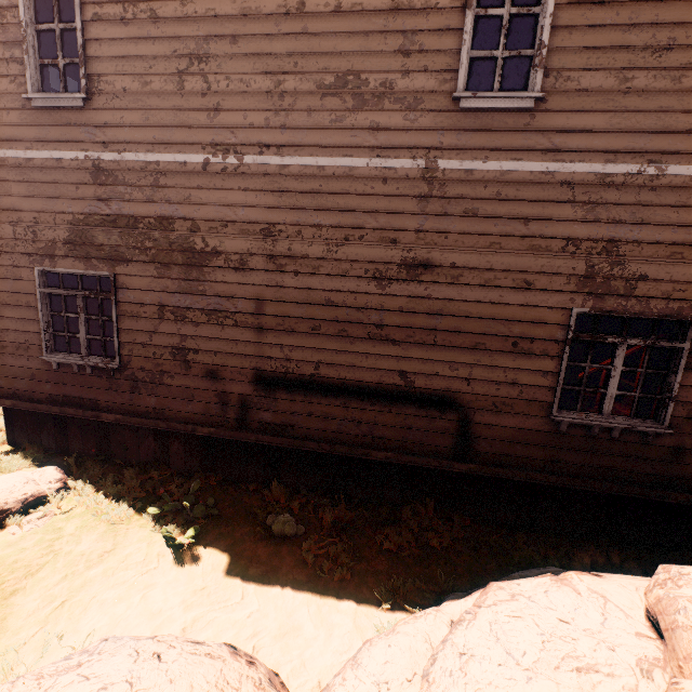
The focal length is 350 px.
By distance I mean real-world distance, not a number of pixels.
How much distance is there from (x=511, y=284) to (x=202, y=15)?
5.31m

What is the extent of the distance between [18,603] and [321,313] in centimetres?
461

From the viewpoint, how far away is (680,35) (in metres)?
3.78

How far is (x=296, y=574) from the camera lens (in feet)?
13.7

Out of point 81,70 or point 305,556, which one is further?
point 81,70

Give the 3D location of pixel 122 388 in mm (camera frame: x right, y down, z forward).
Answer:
(-3711, 710, 5750)

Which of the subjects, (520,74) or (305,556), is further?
(520,74)

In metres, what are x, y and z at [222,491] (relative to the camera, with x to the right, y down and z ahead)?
(-2.00, 2.35, 5.60)

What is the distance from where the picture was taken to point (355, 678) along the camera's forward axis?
266 cm

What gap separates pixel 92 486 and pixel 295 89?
6.45 m

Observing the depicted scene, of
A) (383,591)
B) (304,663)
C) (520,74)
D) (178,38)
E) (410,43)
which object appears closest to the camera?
(304,663)

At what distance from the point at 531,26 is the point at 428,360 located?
7.83 metres

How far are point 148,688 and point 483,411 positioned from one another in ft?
14.4

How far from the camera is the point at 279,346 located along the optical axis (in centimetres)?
520

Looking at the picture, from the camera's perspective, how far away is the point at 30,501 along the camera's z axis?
4812mm

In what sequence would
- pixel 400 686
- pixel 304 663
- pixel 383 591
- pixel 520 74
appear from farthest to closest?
pixel 520 74, pixel 383 591, pixel 304 663, pixel 400 686

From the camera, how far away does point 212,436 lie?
5.55 m

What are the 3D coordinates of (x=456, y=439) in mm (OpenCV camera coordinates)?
(1615, 1363, 5043)

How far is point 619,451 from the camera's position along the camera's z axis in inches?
186

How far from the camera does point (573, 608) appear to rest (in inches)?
111

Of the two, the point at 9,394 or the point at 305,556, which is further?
the point at 9,394

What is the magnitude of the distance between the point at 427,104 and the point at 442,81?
0.96ft

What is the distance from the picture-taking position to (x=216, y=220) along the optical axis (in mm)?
4953
